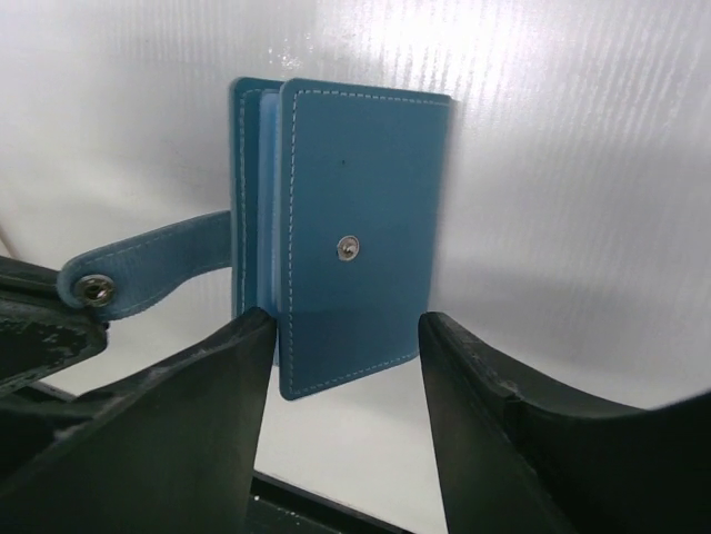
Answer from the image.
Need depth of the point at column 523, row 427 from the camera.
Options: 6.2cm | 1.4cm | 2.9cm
6.2cm
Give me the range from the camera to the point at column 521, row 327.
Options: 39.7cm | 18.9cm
18.9cm
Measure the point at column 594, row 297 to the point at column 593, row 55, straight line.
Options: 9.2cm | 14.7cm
9.2cm
